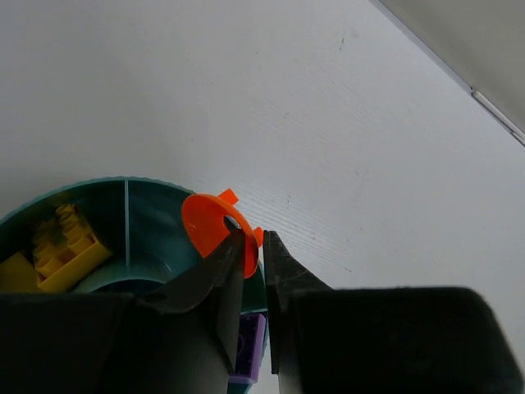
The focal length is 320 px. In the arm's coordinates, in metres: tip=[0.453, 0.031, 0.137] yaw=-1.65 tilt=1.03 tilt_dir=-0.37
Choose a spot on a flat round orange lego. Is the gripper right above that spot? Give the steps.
Flat round orange lego: at (209, 226)
Going straight down, the gripper lands at: (248, 236)
Offset right in the image ≈ -0.014 m
Offset up in the image ≈ 0.005 m
Image right, in the arm's axes = (cos(yaw), sin(yaw)) = (cos(-1.65), sin(-1.65)) = (-0.079, -0.997)
Image up, in the arm's axes = (-sin(yaw), cos(yaw)) = (0.997, -0.079)
Move = offset right · image right + offset up · image up = -0.014 · (-0.079, -0.997) + 0.005 · (0.997, -0.079) = (0.006, 0.014) m
Target = tip + move = (0.453, 0.031) + (0.006, 0.014) = (0.459, 0.045) m
Length of the move = √(0.006² + 0.014²) = 0.015 m
Lined up (within 0.02 m)? 0.015 < 0.02, so yes
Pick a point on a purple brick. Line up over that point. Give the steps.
Purple brick: at (247, 350)
Going straight down, the gripper lands at: (248, 236)
Offset right in the image ≈ 0.007 m
Offset up in the image ≈ -0.062 m
Image right, in the arm's axes = (cos(yaw), sin(yaw)) = (cos(-1.65), sin(-1.65)) = (-0.079, -0.997)
Image up, in the arm's axes = (-sin(yaw), cos(yaw)) = (0.997, -0.079)
Move = offset right · image right + offset up · image up = 0.007 · (-0.079, -0.997) + (-0.062) · (0.997, -0.079) = (-0.062, -0.002) m
Target = tip + move = (0.453, 0.031) + (-0.062, -0.002) = (0.391, 0.029) m
Length of the move = √((-0.062)² + (-0.002)²) = 0.062 m
Lined up before moving (within 0.02 m)? 0.062 ≥ 0.02, so no
